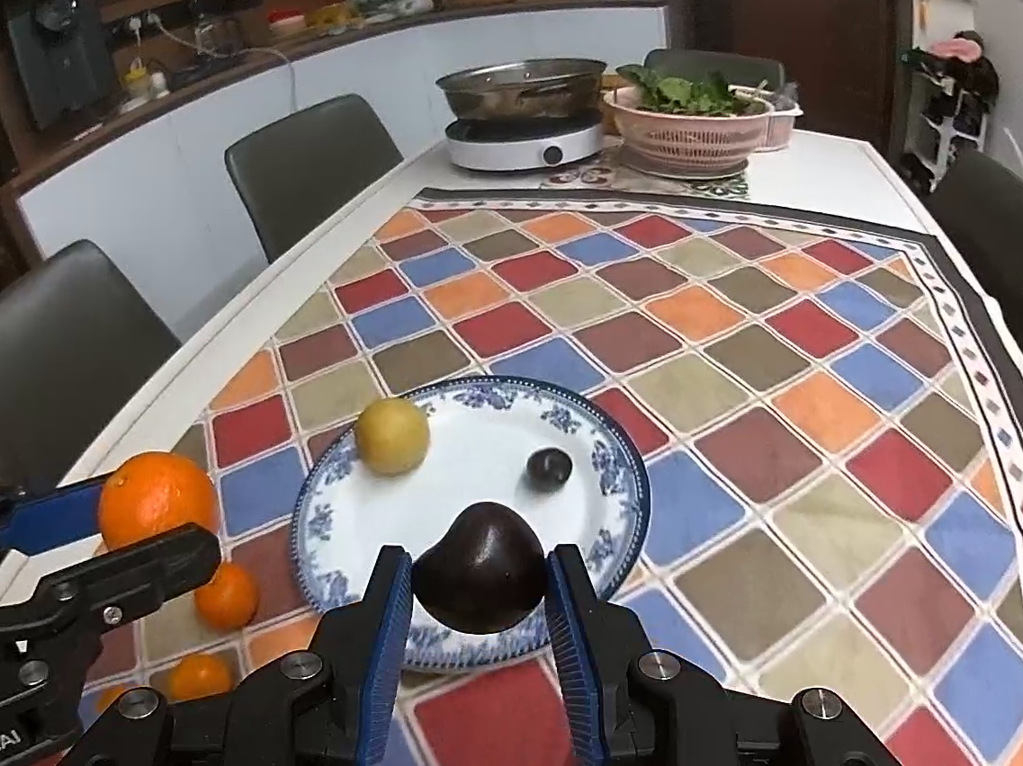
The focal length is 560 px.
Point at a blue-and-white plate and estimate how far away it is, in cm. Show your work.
Pixel: (487, 423)
Endpoints: (298, 498), (648, 481)
Apparent size = √((648 - 298)² + (498 - 481)²) = 350 px
Real size ≈ 22.0 cm
Distance = focal length × real size / apparent size = 560 × 22.0 / 350 = 35.2 cm
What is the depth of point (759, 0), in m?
1.503
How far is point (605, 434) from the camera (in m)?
0.349
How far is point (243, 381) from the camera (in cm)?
48.0
